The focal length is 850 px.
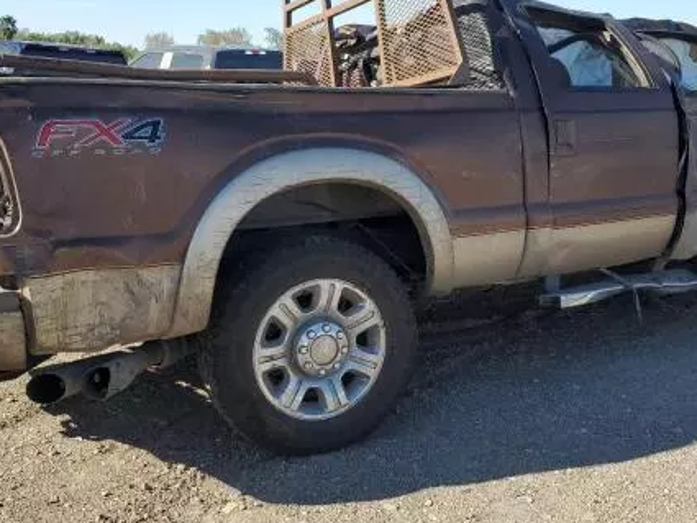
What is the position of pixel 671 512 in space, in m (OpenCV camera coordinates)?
(1.23, 0.95, 3.17)

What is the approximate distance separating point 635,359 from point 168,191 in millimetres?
2909

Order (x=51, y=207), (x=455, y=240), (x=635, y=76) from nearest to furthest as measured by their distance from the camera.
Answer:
(x=51, y=207)
(x=455, y=240)
(x=635, y=76)

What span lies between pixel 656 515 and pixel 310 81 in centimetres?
260

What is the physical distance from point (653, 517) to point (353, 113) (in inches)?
81.2

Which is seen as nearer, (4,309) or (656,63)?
(4,309)

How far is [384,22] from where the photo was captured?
4906 millimetres

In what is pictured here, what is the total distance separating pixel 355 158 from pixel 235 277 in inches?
28.8

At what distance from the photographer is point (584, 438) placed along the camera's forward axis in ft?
12.6

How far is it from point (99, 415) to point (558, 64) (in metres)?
2.99

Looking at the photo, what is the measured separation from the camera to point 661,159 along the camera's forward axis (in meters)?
4.73

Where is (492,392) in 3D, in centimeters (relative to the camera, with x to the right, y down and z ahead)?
(75, 68, 440)

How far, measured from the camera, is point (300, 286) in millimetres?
3675

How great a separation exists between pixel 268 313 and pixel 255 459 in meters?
0.65

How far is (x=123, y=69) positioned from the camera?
3.63 metres

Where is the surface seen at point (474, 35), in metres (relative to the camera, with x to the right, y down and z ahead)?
(0.70, -1.25, 4.69)

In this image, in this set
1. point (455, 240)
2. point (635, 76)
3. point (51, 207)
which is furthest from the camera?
point (635, 76)

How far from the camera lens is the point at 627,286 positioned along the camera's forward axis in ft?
15.5

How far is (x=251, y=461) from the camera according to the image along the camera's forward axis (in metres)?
3.71

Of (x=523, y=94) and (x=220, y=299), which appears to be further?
(x=523, y=94)

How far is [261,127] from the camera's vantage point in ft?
11.6

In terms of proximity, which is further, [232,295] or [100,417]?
[100,417]

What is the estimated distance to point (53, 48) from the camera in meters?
12.6
